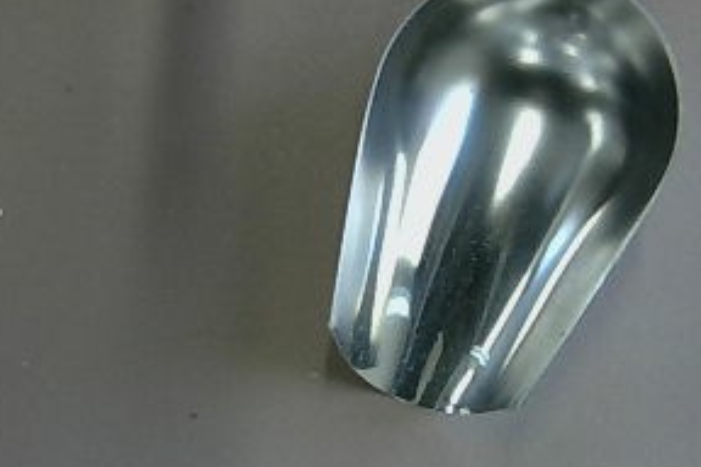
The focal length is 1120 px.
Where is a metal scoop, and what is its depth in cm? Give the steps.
Position in the image: (502, 210)
Opposite edges: (417, 10), (676, 86)
Apparent span = sqrt((676 - 417)^2 + (86 - 10)^2) = 270 px
Real span ≈ 8.8 cm
Distance = focal length * real span / apparent span = 1120 * 8.8 / 270 = 36.5 cm
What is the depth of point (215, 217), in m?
0.394
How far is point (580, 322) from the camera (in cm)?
39.1
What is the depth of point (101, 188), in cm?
39.5
